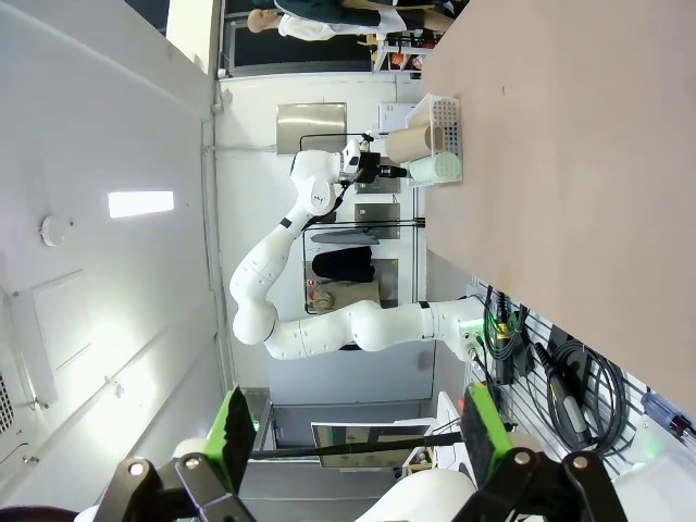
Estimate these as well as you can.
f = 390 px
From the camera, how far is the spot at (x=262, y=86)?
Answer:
It's roughly 393 centimetres from the lens.
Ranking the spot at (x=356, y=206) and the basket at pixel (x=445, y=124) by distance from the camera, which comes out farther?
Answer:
The spot at (x=356, y=206), it's more distant.
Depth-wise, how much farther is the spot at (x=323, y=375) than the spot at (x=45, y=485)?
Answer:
303 centimetres behind.
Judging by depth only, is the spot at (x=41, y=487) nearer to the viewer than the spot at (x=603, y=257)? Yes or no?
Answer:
No
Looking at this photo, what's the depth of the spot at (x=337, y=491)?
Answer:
Its depth is about 307 centimetres.
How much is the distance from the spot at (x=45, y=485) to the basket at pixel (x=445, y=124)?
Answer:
Straight line: 195 centimetres.
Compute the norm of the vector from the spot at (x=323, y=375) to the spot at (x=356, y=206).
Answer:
Just about 185 centimetres.
